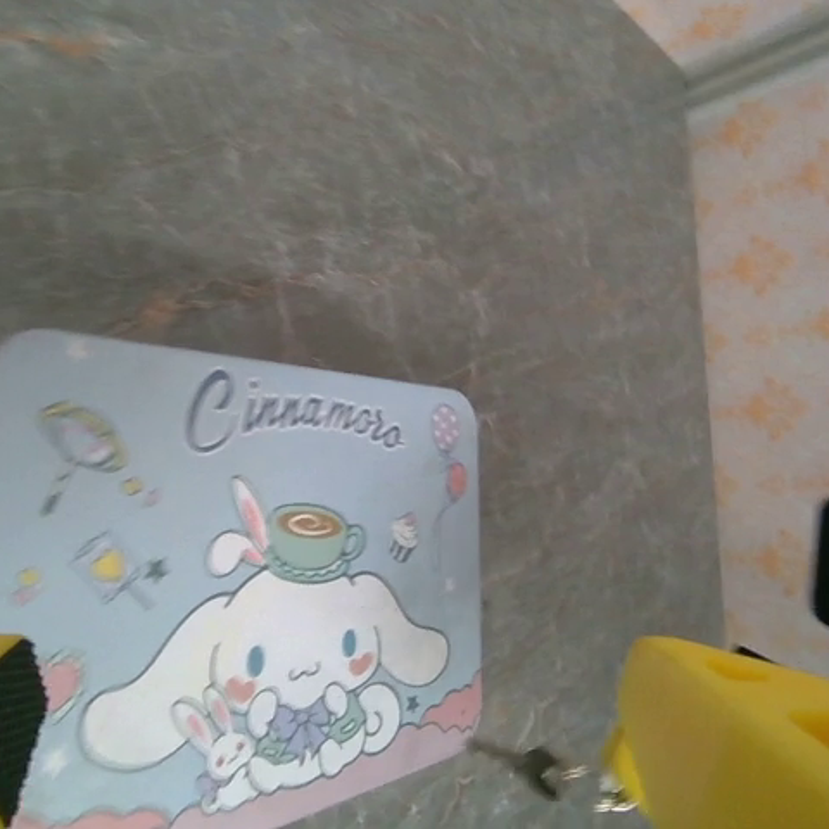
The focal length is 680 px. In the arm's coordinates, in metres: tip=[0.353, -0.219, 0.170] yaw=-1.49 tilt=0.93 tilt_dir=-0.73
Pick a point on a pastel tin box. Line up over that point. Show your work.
Pastel tin box: at (227, 543)
Going straight down, the gripper lands at: (79, 608)
Error right in the image ≈ 0.040 m
Error up in the image ≈ 0.013 m
Image right, in the arm's axes = (cos(yaw), sin(yaw)) = (cos(-1.49), sin(-1.49)) = (0.081, -0.997)
Image up, in the arm's axes = (-sin(yaw), cos(yaw)) = (0.997, 0.081)
Move = error right × image right + error up × image up = 0.040 × (0.081, -0.997) + 0.013 × (0.997, 0.081) = (0.016, -0.039) m
Goal = tip + move = (0.353, -0.219) + (0.016, -0.039) = (0.369, -0.258) m
Distance to move = √(0.016² + (-0.039)²) = 0.042 m
Lined up to begin with (within 0.02 m)? 0.042 ≥ 0.02, so no
